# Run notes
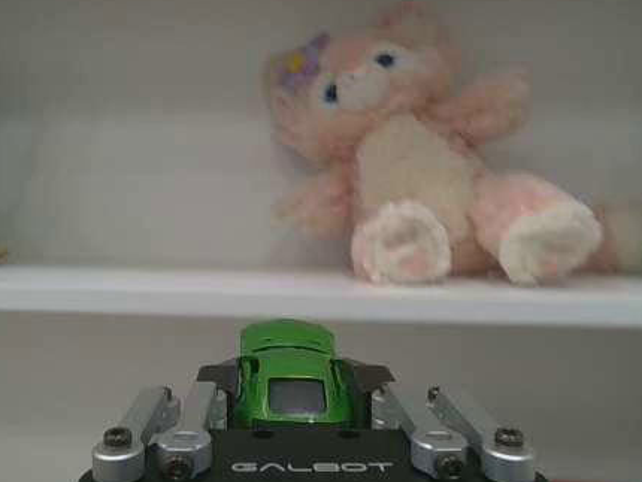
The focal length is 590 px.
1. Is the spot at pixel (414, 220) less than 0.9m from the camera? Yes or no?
yes
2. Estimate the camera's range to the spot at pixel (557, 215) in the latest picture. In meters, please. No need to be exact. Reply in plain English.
0.43m, roughly.
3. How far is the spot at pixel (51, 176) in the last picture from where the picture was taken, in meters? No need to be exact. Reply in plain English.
Estimated at 0.63m.
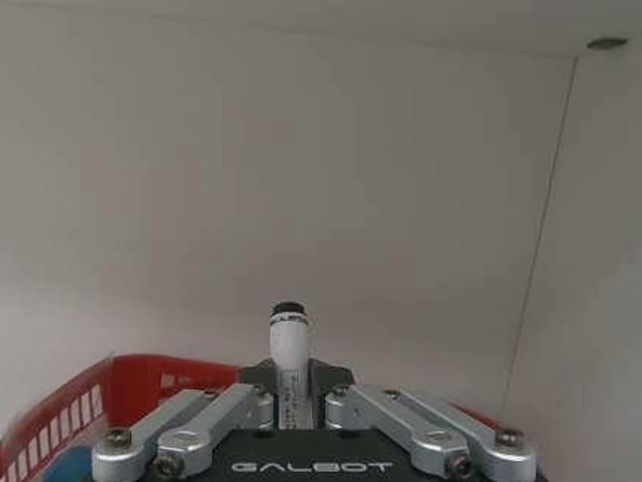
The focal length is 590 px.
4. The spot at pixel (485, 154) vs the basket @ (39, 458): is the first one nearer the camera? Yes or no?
no
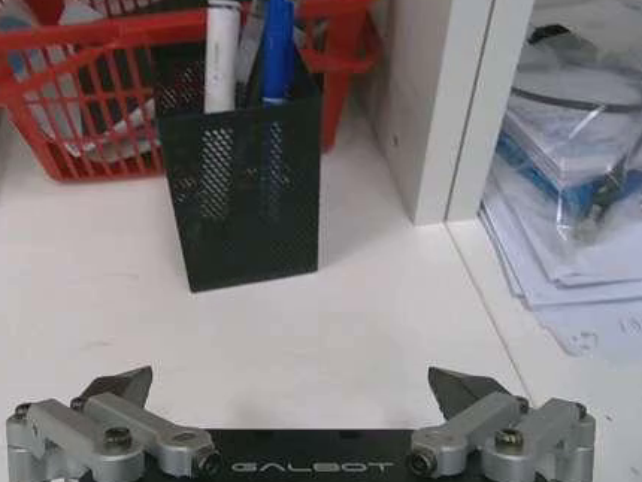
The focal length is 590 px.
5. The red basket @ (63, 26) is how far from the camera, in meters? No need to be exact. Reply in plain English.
Close to 0.28m.
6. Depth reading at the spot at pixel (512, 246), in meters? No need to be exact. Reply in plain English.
I'd estimate 0.33m.
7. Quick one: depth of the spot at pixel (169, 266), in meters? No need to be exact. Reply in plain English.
Somewhere near 0.33m.
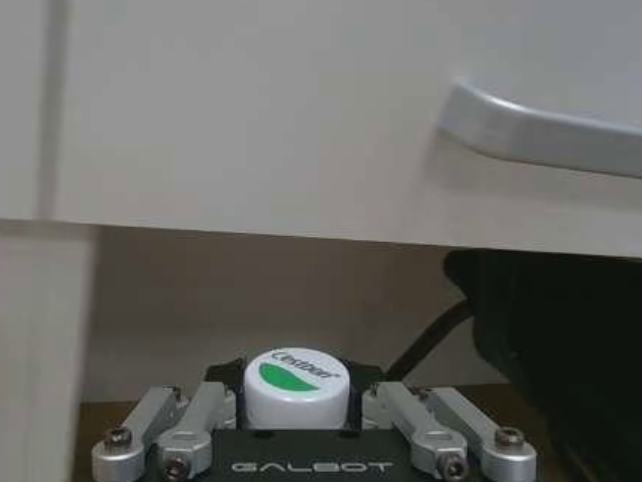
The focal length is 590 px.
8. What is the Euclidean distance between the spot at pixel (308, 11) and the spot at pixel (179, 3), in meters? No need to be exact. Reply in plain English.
0.04m
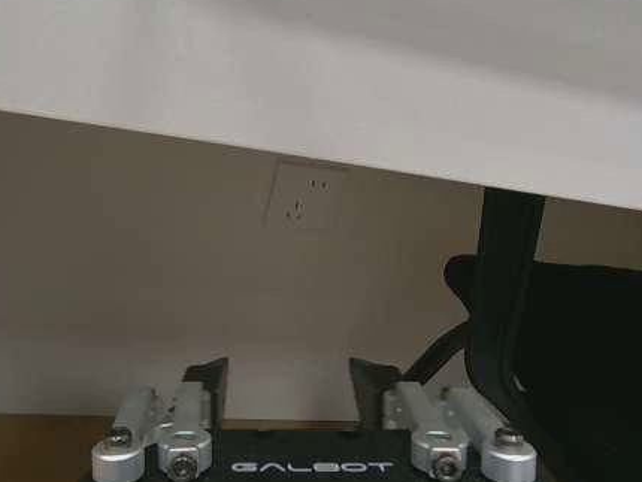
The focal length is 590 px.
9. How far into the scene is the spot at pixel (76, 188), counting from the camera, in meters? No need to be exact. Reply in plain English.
I'd say 0.63m.
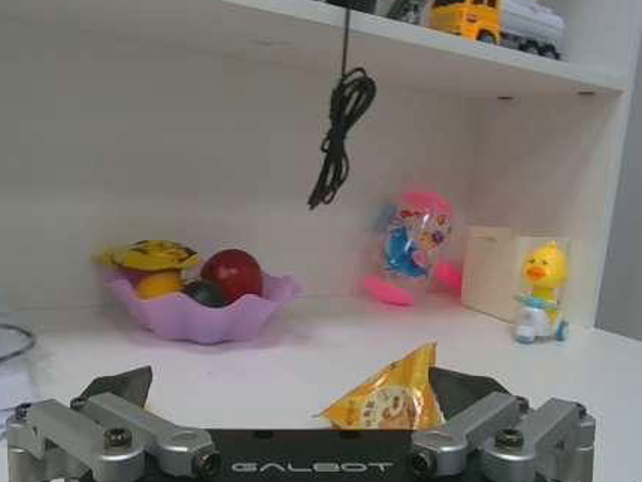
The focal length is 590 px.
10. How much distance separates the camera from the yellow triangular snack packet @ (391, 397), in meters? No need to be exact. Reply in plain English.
0.41m.
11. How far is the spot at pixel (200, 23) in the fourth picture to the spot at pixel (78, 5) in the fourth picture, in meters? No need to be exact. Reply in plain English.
0.04m or so.
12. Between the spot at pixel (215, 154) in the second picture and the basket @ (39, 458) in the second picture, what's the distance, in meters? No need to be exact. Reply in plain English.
Around 0.19m.
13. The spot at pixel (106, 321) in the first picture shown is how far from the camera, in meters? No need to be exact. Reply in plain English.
Maybe 0.64m.
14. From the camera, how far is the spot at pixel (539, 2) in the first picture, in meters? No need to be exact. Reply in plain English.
The spot at pixel (539, 2) in the first picture sits about 0.63m away.
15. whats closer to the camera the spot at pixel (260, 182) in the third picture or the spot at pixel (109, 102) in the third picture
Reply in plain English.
That would be the spot at pixel (260, 182) in the third picture.
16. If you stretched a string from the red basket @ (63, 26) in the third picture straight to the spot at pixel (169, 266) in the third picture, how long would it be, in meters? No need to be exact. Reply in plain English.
Straight line: 0.14m.
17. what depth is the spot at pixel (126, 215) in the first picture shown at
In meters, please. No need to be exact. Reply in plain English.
The camera is 0.64m from the spot at pixel (126, 215) in the first picture shown.
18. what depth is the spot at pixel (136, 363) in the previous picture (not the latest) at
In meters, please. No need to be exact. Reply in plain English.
It's 0.76m away.
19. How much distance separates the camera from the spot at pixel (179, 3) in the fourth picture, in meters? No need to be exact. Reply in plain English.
Roughly 0.17m.
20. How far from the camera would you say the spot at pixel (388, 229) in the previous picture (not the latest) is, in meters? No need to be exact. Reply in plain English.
I'd say 0.79m.
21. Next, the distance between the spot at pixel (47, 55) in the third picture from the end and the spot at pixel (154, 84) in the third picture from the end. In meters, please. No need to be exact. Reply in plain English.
About 0.03m.
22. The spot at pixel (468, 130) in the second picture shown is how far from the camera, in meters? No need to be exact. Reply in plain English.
Roughly 0.35m from the viewpoint.
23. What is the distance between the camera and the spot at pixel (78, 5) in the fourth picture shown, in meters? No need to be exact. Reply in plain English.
I'd estimate 0.16m.
